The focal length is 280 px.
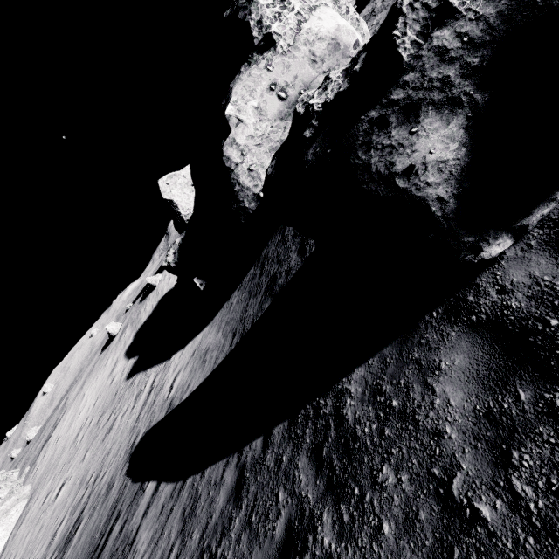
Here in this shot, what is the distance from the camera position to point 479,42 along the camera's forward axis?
3037 mm

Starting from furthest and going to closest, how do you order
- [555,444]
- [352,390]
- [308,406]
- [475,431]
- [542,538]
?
[308,406]
[352,390]
[475,431]
[555,444]
[542,538]

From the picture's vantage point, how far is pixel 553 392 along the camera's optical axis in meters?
2.24

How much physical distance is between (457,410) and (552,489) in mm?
856

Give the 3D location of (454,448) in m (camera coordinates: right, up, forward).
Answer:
(1.65, -1.60, 2.64)

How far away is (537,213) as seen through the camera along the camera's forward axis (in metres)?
3.01

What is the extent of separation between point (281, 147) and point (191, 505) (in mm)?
9331

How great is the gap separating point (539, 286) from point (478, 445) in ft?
5.33

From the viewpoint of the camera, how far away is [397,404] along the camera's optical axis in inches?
136

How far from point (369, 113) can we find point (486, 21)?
1.38m

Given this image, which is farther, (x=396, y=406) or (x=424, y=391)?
(x=396, y=406)

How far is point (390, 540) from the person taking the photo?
108 inches

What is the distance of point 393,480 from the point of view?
3.02 m

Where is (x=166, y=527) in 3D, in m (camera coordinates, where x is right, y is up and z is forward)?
(-3.24, -7.13, 8.02)

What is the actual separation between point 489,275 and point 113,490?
19.6 meters

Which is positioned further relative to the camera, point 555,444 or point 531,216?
point 531,216

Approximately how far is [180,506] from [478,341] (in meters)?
9.23

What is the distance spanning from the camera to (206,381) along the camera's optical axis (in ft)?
43.2

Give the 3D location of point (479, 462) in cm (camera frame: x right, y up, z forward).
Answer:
(173, -158, 241)

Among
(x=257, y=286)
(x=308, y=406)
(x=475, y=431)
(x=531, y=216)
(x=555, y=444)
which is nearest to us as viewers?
(x=555, y=444)

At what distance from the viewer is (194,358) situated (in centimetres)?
1759

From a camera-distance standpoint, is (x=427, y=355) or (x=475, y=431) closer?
(x=475, y=431)

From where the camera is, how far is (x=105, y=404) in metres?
27.4
